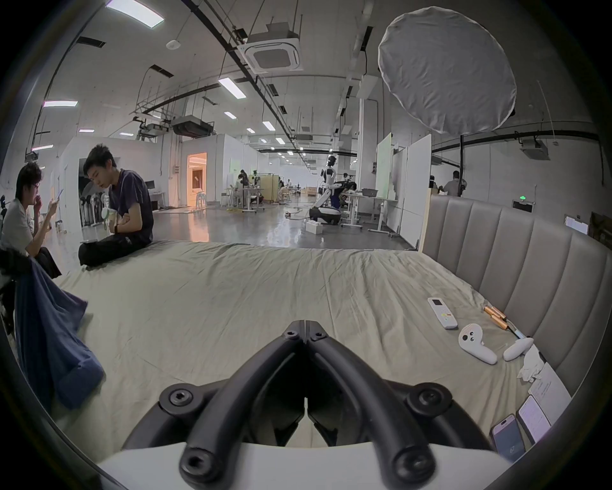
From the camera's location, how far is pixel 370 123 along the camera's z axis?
4795 mm

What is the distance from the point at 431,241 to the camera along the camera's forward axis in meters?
0.827

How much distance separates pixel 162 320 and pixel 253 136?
323.49 inches

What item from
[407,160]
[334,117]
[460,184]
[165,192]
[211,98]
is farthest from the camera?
[334,117]

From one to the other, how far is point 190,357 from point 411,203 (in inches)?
128.11

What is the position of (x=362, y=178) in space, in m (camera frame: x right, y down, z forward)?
(1.751, -2.089, 5.210)

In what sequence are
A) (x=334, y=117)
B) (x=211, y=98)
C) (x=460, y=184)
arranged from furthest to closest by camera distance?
(x=334, y=117) → (x=211, y=98) → (x=460, y=184)

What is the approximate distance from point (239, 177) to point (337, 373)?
21.562 ft

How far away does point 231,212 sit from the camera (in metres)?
5.254

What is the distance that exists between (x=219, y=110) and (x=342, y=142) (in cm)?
518.8

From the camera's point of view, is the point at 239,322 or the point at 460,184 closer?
the point at 239,322

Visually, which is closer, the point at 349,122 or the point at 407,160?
the point at 407,160

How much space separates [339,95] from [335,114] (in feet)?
3.024

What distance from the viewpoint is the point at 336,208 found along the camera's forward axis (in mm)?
4220

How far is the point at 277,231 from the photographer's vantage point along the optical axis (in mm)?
3388

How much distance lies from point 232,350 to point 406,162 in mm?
3652

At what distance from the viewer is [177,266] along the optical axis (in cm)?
63.1

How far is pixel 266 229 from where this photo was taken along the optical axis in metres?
3.543

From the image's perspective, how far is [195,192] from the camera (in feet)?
20.743

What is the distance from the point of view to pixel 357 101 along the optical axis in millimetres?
5006

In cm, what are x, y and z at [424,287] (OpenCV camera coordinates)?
(43.5, 15.4, 56.7)

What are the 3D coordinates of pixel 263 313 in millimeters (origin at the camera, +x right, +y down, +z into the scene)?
(-108, 174, 434)
